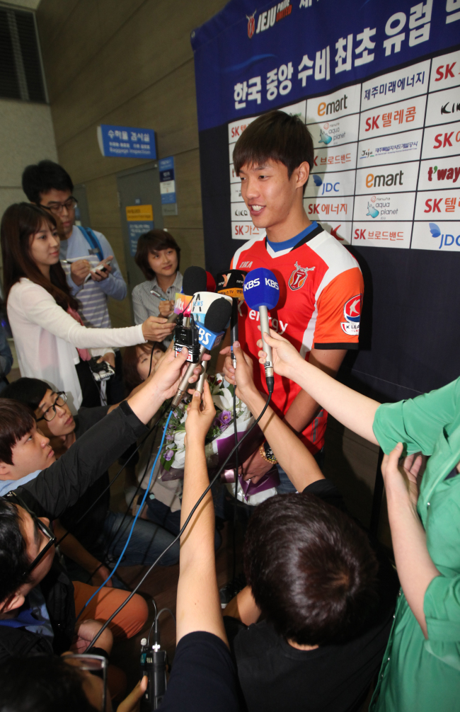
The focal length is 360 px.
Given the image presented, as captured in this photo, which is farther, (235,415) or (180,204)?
(180,204)

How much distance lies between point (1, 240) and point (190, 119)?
5.12 feet

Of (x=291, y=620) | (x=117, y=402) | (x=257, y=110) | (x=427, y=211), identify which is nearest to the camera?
(x=291, y=620)

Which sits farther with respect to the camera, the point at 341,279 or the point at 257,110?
the point at 257,110

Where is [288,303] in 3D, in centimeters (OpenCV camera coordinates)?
(21, -19, 129)

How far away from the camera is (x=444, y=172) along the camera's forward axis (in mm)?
1237

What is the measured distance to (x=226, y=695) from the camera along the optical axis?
1.87ft

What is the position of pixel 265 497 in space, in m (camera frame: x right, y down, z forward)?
(0.13, 0.53, 1.36)

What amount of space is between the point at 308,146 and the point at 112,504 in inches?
86.6

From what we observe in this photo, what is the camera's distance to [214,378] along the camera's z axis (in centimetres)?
136

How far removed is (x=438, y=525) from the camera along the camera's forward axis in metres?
0.61

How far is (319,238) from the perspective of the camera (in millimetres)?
1267

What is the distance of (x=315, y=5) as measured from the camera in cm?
151

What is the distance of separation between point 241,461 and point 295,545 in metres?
0.65

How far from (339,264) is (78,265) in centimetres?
155

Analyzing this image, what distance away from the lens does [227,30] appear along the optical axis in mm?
1975

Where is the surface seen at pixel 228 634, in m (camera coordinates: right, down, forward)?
(0.00, 0.59, 0.77)

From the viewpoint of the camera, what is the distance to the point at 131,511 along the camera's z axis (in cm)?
203

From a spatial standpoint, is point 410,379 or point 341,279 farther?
point 410,379

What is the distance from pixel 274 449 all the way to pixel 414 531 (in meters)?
0.45

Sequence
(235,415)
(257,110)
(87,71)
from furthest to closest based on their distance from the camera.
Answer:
1. (87,71)
2. (257,110)
3. (235,415)

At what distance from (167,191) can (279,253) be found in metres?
1.96

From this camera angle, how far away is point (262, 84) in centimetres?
186
